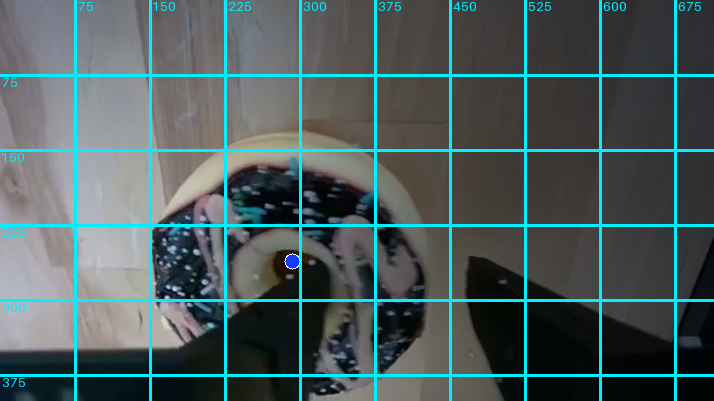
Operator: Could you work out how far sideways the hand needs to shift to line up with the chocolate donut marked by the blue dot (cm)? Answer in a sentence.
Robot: The horizontal offset in the image from the tool tip to the chocolate donut marked by the blue dot is 2.9cm to the left.
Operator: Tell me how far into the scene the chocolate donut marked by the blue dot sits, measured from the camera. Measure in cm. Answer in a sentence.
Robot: The camera depth at the chocolate donut marked by the blue dot is 10.4cm.
